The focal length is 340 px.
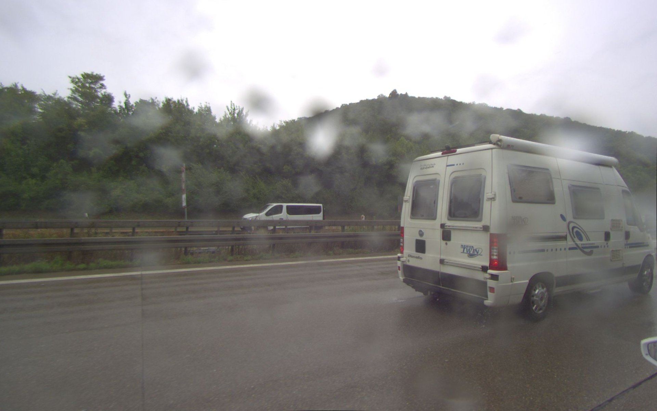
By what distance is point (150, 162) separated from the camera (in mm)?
36110

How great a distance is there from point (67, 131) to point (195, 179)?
11.3 meters

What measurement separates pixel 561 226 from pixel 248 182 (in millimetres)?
33469

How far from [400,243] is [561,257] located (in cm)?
286

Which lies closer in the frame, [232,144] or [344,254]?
[344,254]

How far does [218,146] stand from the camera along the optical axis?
36.6 metres

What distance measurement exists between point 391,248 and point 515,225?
1720 millimetres

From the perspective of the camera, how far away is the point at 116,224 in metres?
9.66

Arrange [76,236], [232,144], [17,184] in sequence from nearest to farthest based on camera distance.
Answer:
[76,236] < [17,184] < [232,144]

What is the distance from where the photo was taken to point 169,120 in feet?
115

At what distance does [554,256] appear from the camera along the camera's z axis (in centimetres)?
489

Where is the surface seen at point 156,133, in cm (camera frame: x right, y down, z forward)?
(-1732, -714, 3338)

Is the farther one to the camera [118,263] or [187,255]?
[187,255]

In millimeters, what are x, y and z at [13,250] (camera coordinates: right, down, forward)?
(-7745, 994, 8212)

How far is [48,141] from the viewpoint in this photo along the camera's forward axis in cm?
2878

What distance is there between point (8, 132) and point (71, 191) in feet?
24.9

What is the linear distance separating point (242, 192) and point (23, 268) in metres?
27.9

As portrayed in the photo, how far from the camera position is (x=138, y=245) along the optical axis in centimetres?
955

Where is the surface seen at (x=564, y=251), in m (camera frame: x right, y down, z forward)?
(3.49, 0.63, 5.03)

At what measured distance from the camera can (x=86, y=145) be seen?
100 ft

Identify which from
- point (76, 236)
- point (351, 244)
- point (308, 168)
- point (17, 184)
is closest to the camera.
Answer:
point (351, 244)

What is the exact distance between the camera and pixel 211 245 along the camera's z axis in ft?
33.3

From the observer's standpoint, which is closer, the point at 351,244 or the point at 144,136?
the point at 351,244
